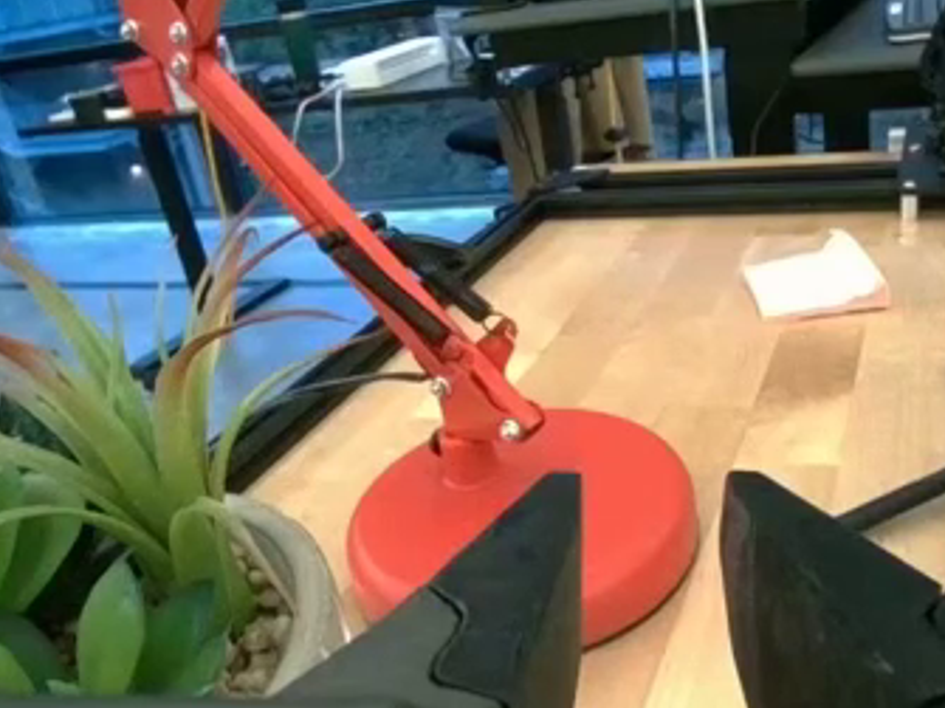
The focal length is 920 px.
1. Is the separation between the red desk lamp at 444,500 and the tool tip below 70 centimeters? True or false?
true
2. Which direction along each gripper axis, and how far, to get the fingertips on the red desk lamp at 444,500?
left: 6.1 centimeters, down: 13.4 centimeters, forward: 24.8 centimeters
